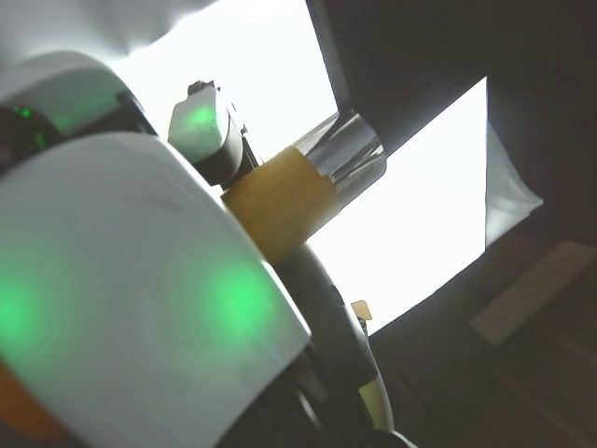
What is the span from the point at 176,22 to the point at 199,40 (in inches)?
0.86

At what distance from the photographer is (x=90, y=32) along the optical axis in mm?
250

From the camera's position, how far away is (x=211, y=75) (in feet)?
0.971

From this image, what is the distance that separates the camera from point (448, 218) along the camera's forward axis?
23.11 inches

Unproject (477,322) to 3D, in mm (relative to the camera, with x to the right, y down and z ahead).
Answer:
(1074, 458, 1968)

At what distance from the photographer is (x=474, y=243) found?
673 mm

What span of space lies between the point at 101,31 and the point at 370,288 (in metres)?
0.514

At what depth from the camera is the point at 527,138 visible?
53.1 centimetres

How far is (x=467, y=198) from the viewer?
58.0 centimetres

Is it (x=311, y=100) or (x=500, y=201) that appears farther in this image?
(x=500, y=201)

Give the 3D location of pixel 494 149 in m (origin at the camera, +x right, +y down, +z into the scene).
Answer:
(0.337, -0.186, 0.554)

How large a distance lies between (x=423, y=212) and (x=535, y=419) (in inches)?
73.90

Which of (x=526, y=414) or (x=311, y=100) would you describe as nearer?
(x=311, y=100)

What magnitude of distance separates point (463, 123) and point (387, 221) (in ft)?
0.629

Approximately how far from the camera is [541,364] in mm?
1763

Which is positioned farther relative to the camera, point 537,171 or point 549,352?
point 549,352

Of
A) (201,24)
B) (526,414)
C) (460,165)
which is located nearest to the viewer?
(201,24)

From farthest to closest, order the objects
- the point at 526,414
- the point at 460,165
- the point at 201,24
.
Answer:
the point at 526,414 > the point at 460,165 > the point at 201,24

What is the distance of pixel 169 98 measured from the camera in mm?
294

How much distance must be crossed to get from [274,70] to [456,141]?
1.060 ft

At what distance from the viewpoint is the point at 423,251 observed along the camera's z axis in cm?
60.5

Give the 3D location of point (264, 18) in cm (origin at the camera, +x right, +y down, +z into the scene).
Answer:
(-4.4, -22.4, 29.0)

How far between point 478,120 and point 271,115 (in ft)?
1.156
